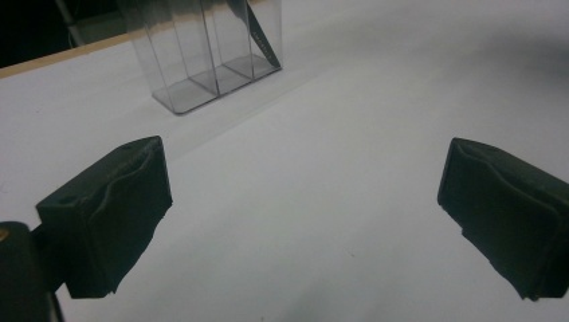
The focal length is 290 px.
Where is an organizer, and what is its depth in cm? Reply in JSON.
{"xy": [208, 42], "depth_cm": 23.5}
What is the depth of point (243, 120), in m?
0.251
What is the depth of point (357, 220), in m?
0.173
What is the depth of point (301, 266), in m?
0.153
